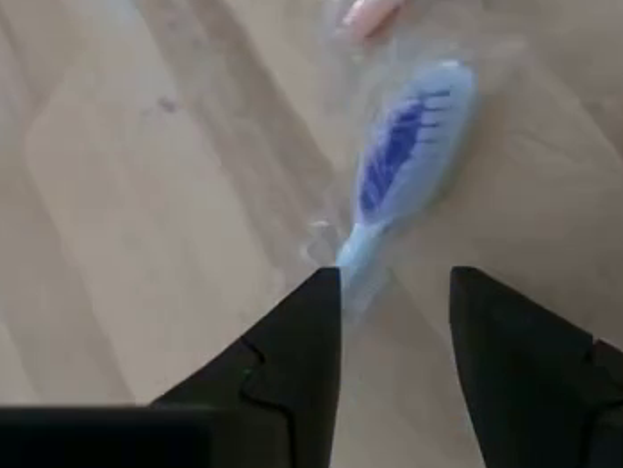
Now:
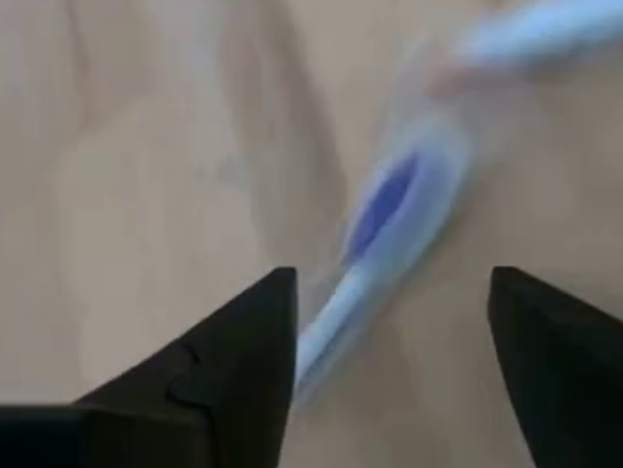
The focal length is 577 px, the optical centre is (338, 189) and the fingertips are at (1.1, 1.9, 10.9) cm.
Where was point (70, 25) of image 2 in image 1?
out of view
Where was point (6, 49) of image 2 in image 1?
out of view
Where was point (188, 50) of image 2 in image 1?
[103, 0]
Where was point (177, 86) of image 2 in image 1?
[104, 38]
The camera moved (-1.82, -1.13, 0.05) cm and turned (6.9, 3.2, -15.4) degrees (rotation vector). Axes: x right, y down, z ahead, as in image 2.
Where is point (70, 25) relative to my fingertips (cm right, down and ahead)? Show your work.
Same point in image 1: out of view, so can't triangulate
Depth by eye ≈ 18.8 cm
Right of the camera = (x - centre x) * depth / focal length = (70 - 338) * 18.8 / 577 = -8.7 cm
Down from the camera = (y - centre y) * depth / focal length = (25 - 189) * 18.8 / 577 = -5.3 cm
From the fingertips = (right, down, depth) - fingertips = (-8.7, -5.3, 18.8) - (1.1, 1.9, 10.9) = (-9.8, -7.2, 7.9) cm
Would closing now pinch that exact spot? no
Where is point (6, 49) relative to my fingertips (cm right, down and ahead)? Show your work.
Same point in image 1: out of view, so can't triangulate
Depth by eye ≈ 20.4 cm
Right of the camera ≈ -11.9 cm
Down from the camera ≈ -5.0 cm
From the fingertips = (right, down, depth) - fingertips = (-11.9, -5.0, 20.4) - (1.1, 1.9, 10.9) = (-13.0, -6.9, 9.5) cm
Would closing now pinch that exact spot? no
